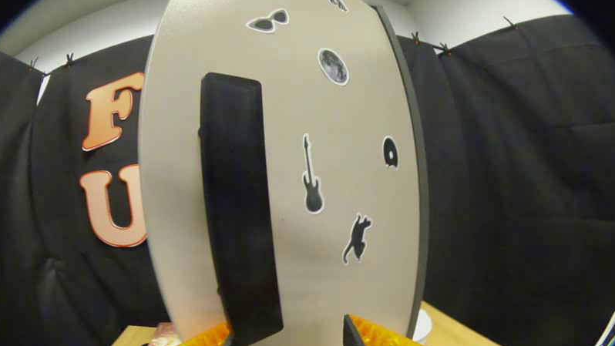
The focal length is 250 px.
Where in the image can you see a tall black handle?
[237, 202]

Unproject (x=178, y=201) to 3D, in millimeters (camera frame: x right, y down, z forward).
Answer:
(-64, 14, 109)

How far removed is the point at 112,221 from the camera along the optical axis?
63.2 cm

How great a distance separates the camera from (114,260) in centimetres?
62.2

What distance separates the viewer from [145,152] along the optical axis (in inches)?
3.92

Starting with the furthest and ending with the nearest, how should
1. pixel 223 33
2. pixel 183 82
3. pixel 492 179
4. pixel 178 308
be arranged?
pixel 492 179
pixel 223 33
pixel 183 82
pixel 178 308

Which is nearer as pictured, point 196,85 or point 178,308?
point 178,308

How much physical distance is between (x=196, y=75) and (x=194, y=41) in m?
0.032

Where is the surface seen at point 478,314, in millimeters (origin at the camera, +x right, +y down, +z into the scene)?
(875, 739, 788)

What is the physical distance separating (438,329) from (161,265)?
2.875 feet

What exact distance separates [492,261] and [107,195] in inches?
63.30

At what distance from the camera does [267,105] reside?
6.10 inches

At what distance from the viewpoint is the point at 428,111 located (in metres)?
1.020

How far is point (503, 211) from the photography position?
0.810 m

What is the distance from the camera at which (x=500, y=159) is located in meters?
0.842

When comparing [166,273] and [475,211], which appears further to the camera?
[475,211]

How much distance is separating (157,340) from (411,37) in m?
1.854

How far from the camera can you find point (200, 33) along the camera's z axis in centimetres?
12.6
